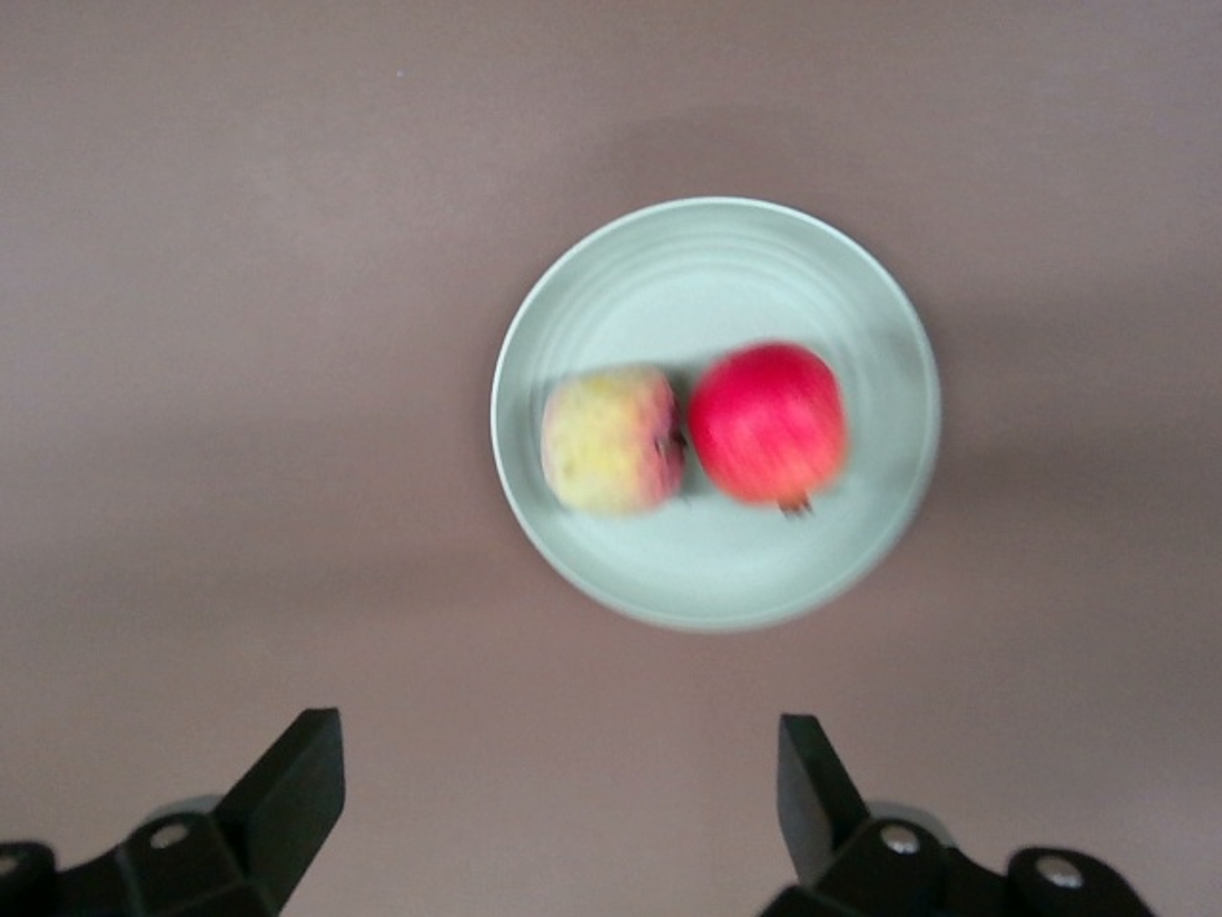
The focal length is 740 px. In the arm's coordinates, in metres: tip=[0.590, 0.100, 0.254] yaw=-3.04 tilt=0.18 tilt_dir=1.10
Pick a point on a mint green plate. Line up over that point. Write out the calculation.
Mint green plate: pixel (684, 281)
Spot straight below the gripper: (630, 475)
Offset right in the image ≈ 0.025 m
Offset up in the image ≈ 0.089 m
Image right, in the arm's axes = (cos(yaw), sin(yaw)) = (cos(-3.04), sin(-3.04)) = (-0.995, -0.101)
Image up, in the arm's axes = (-sin(yaw), cos(yaw)) = (0.101, -0.995)
Move = offset right × image right + offset up × image up = 0.025 × (-0.995, -0.101) + 0.089 × (0.101, -0.995) = (-0.016, -0.091) m
Goal = tip + move = (0.590, 0.100) + (-0.016, -0.091) = (0.574, 0.009) m
Length of the move = √((-0.016)² + (-0.091)²) = 0.092 m
Lined up to begin with (within 0.02 m)? 0.092 ≥ 0.02, so no
